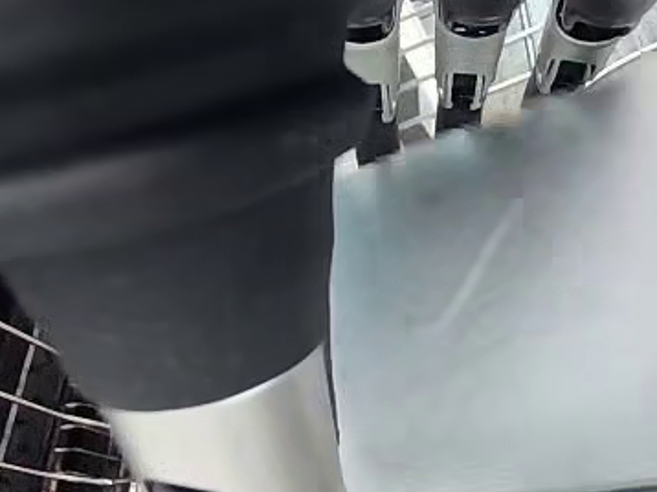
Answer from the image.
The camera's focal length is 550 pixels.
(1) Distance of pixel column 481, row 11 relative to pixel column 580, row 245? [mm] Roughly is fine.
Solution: 50
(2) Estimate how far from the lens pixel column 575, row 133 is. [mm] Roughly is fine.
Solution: 121
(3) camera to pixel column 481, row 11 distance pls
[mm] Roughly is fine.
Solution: 111
